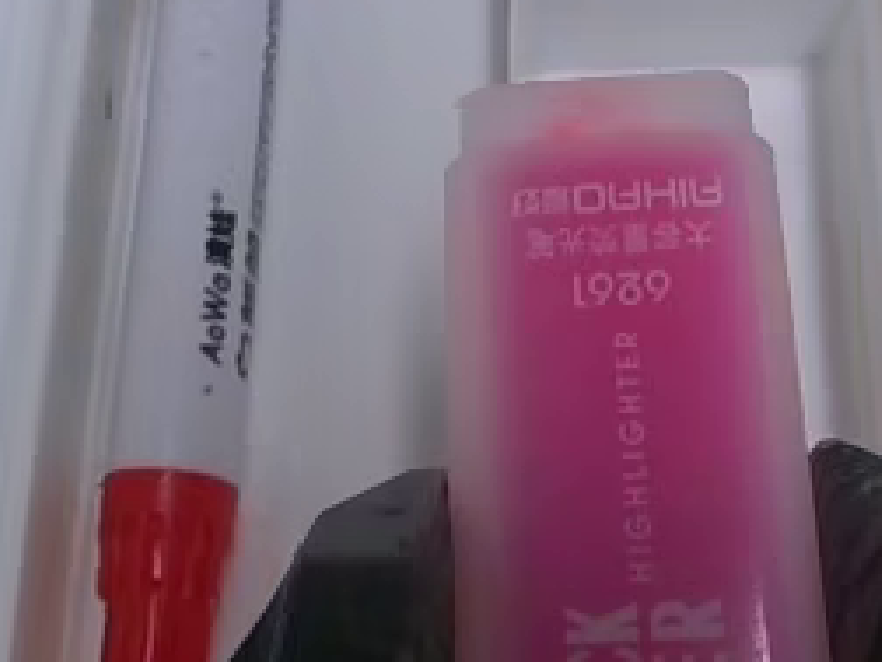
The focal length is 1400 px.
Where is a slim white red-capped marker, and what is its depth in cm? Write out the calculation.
Position in the image: (201, 197)
Edges: (129, 257), (258, 271)
Size in the image = √((258 - 129)² + (271 - 257)²) = 130 px
Real size ≈ 1.4 cm
Distance = focal length × real size / size in the image = 1400 × 1.4 / 130 = 15.1 cm
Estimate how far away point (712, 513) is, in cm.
9.1
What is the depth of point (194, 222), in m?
0.147
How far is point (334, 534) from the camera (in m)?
0.092
